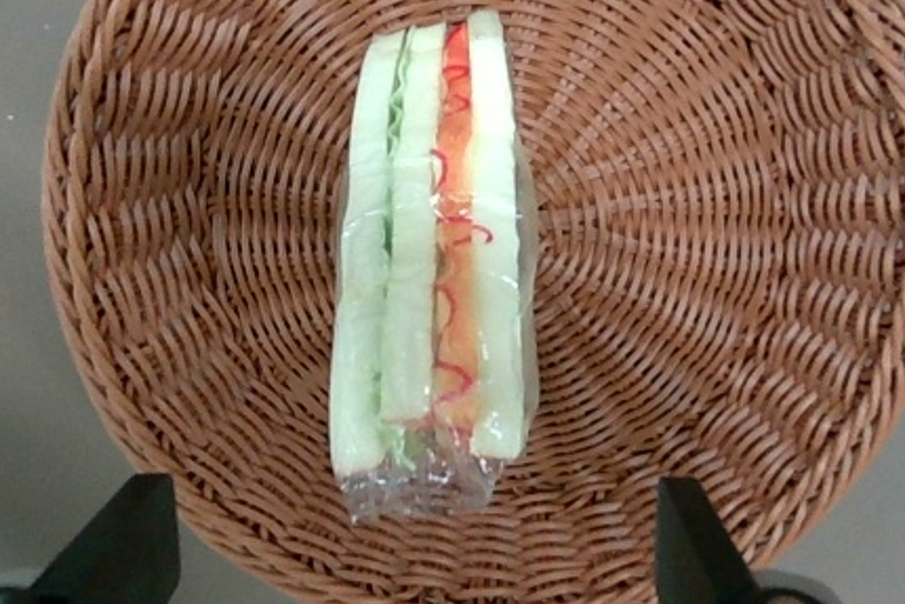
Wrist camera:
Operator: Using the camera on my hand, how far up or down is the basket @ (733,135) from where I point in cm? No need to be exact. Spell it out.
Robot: Up by six centimetres.
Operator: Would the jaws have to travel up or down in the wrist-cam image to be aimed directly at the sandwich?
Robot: Up.
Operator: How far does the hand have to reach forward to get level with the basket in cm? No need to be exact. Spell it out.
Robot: Fourteen centimetres.
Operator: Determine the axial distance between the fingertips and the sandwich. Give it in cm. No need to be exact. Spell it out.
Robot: Six centimetres.
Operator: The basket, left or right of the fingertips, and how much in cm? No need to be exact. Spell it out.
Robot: Right by ten centimetres.
